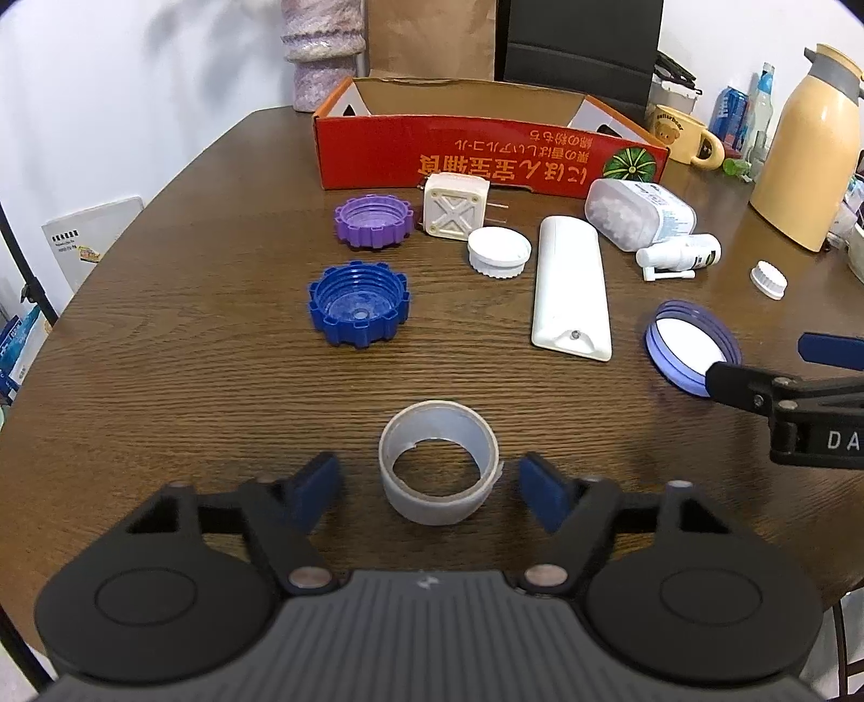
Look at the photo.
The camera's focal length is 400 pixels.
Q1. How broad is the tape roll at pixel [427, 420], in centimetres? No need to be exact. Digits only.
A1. 4

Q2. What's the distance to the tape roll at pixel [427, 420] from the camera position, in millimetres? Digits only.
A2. 163

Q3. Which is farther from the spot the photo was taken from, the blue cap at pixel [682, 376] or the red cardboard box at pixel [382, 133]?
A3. red cardboard box

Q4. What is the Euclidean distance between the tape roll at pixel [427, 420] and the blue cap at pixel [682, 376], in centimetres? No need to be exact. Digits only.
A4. 15

